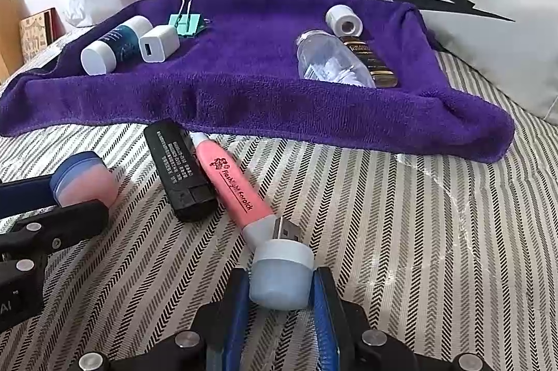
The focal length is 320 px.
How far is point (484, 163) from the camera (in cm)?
16.9
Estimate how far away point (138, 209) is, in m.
0.155
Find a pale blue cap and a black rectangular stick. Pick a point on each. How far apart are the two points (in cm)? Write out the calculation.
Pale blue cap: at (279, 273), depth ≈ 10.7 cm
Black rectangular stick: at (178, 169), depth ≈ 15.7 cm
Difference in the image plane ≈ 6.6 cm
Depth difference = 15.7 - 10.7 = 5.0 cm
Total distance = sqrt(difference in the image plane^2 + depth difference^2) = sqrt(6.6^2 + 5.0^2) = 8.3 cm
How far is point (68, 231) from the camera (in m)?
0.119
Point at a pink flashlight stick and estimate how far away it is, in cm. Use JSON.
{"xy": [231, 183], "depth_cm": 15.0}
